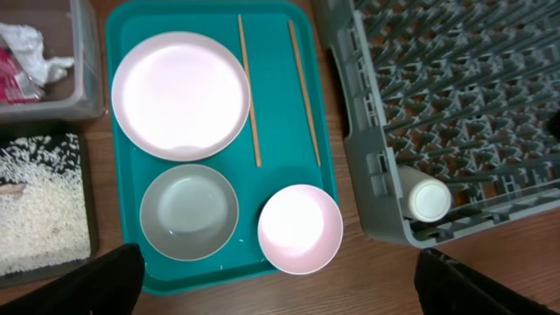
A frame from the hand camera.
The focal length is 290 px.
Query: Please state which is smaller in reality, the bowl @ 189,206 or the white plate @ 181,91. Answer in JSON.
Result: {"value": "bowl"}
Query: Tell me the move, in the camera's own directions (left/right, up/down, forward/back), that brings the white plate @ 181,91 to where the white tissue @ 45,71 is. (in centimetres) Use signs: + is left and down and forward. Answer in JSON.
Result: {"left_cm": 15.0, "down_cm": -1.2, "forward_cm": -6.0}
Query: To get the bowl @ 189,206 over to the white tissue @ 45,71, would it have to go right or left in the image? Answer in JSON.
Result: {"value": "left"}
Query: On screen, relative to the white tissue @ 45,71, is the bowl @ 189,206 up or down? Answer in JSON.
Result: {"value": "down"}
